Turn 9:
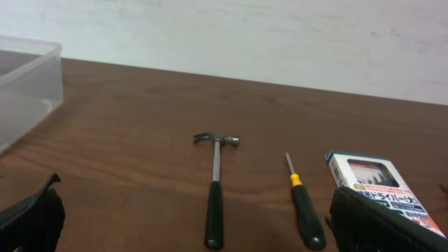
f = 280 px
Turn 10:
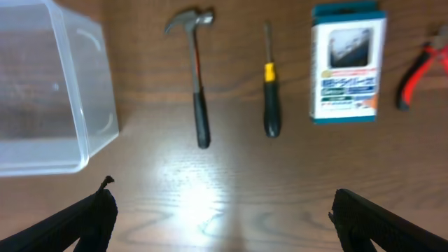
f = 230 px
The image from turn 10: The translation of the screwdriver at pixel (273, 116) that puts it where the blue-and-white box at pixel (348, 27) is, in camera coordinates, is 3 in to the right, 4 in up and 1 in back.
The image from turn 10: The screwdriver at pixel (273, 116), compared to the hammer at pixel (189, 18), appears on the right side in the image.
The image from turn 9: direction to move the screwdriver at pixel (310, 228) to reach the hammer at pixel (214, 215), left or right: left
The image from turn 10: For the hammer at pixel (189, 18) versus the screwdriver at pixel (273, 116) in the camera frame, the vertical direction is up.
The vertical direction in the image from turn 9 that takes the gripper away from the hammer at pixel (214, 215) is up.
